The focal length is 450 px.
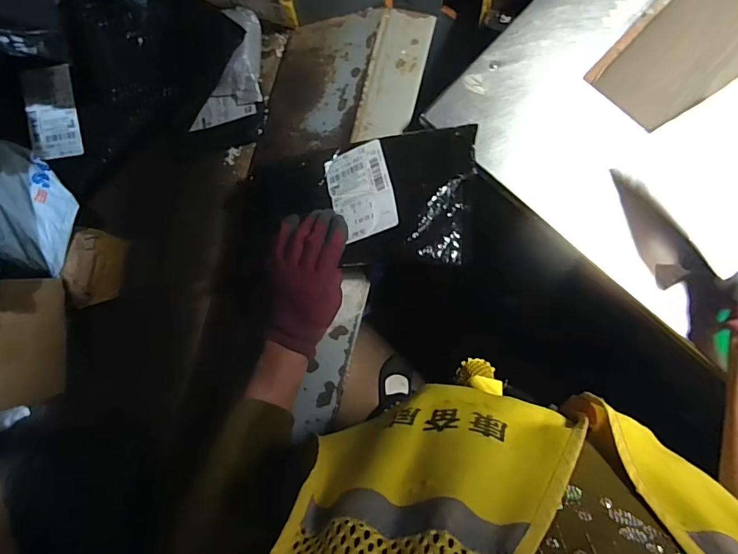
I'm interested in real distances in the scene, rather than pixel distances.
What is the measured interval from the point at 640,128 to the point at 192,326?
631mm

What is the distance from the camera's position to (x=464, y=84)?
0.525m

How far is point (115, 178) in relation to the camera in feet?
2.170

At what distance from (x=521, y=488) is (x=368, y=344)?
1.083 m

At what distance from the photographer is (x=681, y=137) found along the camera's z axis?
47.9cm

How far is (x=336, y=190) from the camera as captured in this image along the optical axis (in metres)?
0.529

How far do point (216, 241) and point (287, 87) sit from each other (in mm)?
257

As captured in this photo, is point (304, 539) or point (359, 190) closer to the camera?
point (304, 539)

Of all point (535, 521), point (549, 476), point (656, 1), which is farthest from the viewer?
point (656, 1)

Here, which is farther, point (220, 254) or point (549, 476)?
point (220, 254)

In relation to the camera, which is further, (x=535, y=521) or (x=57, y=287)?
(x=57, y=287)

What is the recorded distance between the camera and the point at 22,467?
58.2 centimetres

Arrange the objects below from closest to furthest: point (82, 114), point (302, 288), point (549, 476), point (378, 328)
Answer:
point (549, 476)
point (302, 288)
point (82, 114)
point (378, 328)

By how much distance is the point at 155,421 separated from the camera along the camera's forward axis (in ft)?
2.035

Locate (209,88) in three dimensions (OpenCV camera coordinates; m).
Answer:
(-0.235, -0.276, 0.657)

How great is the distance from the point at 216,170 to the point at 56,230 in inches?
8.89

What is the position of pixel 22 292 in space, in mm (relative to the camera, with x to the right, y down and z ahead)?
(-419, 19, 540)

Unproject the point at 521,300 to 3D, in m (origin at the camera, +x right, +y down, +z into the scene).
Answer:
(0.329, 0.051, 0.964)

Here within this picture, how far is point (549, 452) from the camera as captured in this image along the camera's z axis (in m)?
0.304

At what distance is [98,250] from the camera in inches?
24.27

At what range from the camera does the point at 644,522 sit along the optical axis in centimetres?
26.0

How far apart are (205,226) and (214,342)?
0.176 meters

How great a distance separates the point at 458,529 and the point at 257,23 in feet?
2.256
